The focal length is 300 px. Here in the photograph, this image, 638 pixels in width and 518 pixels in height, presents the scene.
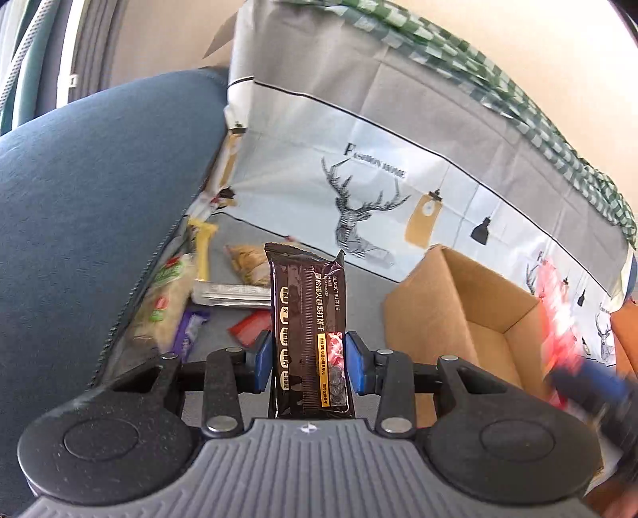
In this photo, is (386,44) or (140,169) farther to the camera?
(386,44)

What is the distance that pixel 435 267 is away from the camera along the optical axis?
0.345 metres

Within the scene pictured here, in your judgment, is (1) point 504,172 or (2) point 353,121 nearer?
(2) point 353,121

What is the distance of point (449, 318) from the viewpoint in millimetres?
284

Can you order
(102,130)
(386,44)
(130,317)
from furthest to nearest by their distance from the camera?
1. (386,44)
2. (130,317)
3. (102,130)

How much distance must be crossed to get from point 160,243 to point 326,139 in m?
0.360

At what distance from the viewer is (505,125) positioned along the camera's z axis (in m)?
0.509

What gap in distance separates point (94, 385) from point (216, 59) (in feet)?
2.089

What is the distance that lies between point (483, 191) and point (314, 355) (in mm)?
629

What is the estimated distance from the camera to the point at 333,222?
0.544m

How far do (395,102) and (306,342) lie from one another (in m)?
0.529

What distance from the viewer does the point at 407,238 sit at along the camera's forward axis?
590 millimetres

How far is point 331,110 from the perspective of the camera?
49.2 cm

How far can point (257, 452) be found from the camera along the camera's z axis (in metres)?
0.052

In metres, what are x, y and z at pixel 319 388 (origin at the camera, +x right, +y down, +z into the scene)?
(0.004, 0.057, 0.131)

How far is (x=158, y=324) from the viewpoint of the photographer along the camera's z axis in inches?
8.90

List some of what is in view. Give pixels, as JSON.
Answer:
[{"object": "open cardboard box", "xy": [470, 315]}]

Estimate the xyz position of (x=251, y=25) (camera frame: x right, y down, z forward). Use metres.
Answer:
(-0.100, -0.405, 0.367)
